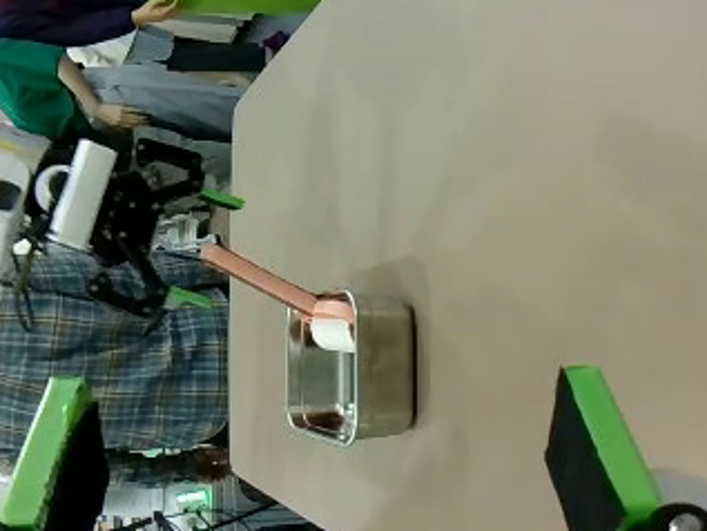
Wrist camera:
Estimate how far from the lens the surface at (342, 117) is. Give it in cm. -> 82.6
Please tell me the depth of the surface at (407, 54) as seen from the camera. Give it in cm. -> 68.3
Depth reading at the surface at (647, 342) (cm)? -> 40.0
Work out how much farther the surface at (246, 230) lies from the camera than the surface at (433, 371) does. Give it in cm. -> 56.1
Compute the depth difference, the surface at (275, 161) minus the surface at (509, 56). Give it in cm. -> 53.3
